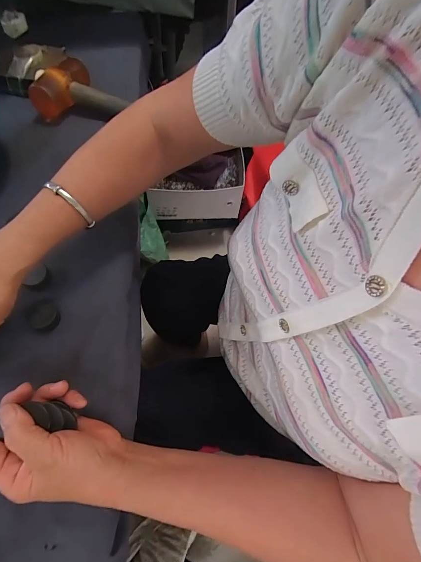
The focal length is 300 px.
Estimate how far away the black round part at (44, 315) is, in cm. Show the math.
Edge pixels: (44, 301), (44, 333)
Physical span ≈ 3.7 cm
Span in the image = 333 - 301 = 32 px
Depth = focal length × physical span / span in the image = 300 × 3.7 / 32 = 34.7 cm
